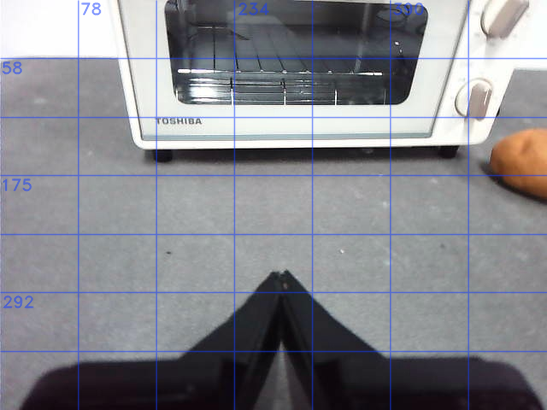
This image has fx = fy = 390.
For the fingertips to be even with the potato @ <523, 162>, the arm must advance 25.6 centimeters.
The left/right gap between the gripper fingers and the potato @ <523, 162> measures 23.0 centimeters right.
